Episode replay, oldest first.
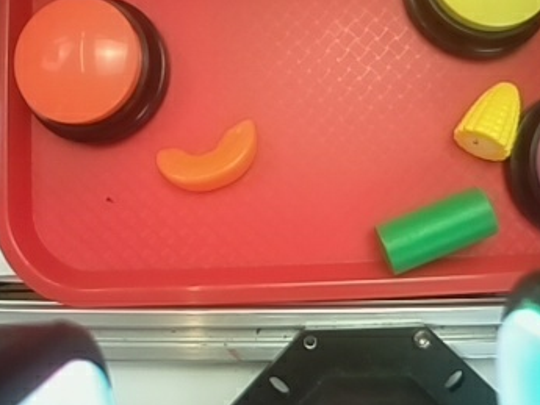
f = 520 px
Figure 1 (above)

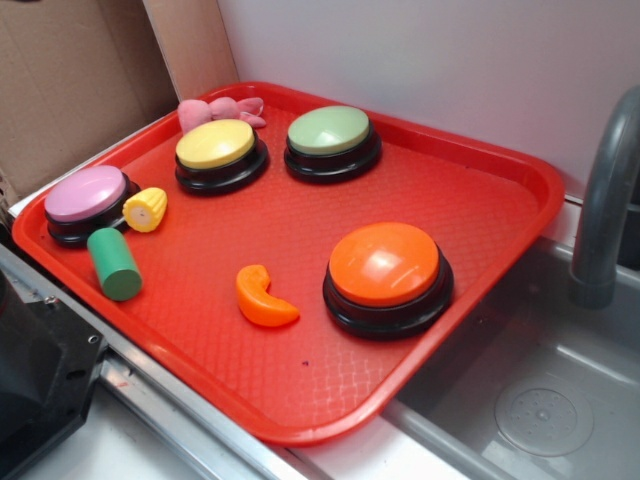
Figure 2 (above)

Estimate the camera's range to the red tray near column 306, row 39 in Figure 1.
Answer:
0.297 m
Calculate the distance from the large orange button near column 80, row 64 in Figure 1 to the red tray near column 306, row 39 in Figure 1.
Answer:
0.125 m
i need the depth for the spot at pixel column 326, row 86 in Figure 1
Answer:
0.296 m
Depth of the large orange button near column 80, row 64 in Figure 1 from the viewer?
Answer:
0.274 m
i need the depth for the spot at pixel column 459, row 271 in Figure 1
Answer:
0.278 m
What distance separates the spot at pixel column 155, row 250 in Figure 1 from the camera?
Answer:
0.311 m
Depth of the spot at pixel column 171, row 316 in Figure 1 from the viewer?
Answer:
0.297 m
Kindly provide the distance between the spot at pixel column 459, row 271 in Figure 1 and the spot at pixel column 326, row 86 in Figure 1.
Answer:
0.128 m
